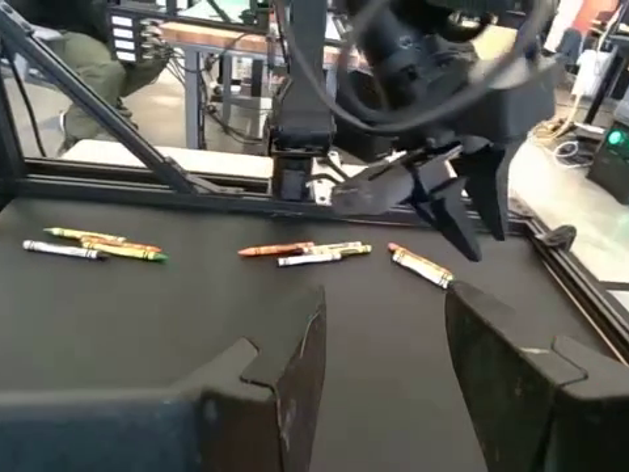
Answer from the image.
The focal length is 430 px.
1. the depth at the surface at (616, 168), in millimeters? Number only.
2865
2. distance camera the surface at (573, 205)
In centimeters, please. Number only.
265.2
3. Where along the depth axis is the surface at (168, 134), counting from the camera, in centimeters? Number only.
245.5
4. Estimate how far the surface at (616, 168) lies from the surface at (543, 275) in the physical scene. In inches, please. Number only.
118.8
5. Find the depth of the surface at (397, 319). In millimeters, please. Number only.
453
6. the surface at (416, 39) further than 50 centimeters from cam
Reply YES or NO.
NO
